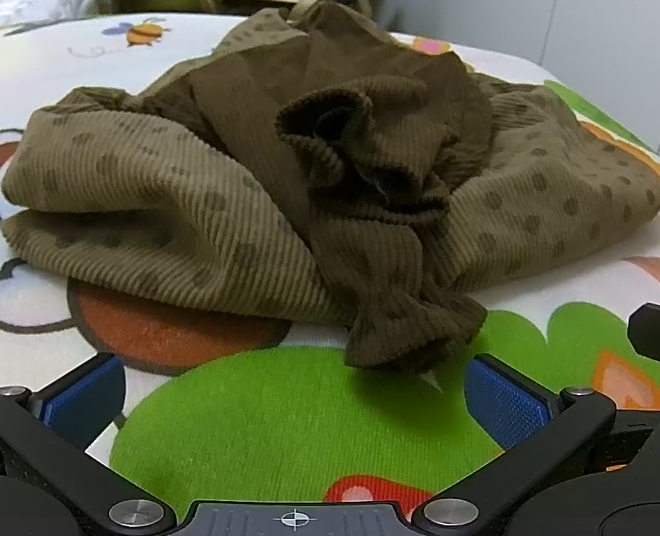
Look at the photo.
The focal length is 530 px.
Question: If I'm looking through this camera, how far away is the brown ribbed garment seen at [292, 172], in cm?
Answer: Roughly 17.8cm.

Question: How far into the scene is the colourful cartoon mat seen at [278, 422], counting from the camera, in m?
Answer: Roughly 0.153m.

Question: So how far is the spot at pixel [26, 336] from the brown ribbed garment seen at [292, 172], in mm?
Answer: Roughly 108mm.

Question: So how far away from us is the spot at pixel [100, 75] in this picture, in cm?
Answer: Roughly 40.6cm.

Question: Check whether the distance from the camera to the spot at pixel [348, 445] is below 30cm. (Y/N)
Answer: Y.

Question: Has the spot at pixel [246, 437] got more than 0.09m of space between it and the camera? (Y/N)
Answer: Y.

